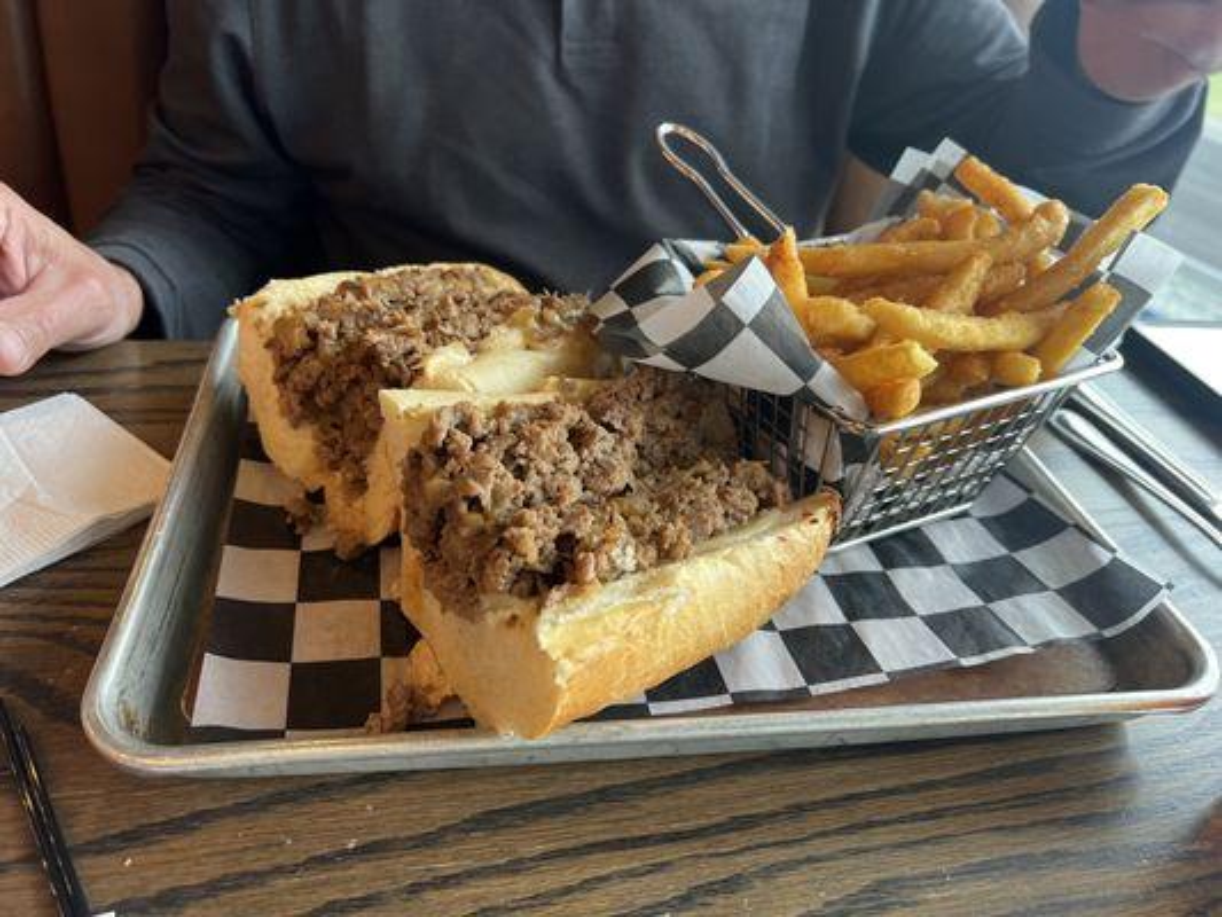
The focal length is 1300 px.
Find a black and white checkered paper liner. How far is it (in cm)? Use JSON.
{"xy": [817, 643], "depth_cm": 39.2}
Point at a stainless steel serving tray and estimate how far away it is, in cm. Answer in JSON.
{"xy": [842, 718], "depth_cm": 34.7}
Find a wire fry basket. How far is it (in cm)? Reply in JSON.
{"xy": [879, 450], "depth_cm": 38.8}
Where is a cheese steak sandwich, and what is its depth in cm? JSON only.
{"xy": [588, 542], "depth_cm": 33.9}
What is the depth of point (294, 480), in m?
0.435
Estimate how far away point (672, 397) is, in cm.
39.5
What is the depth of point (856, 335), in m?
0.390
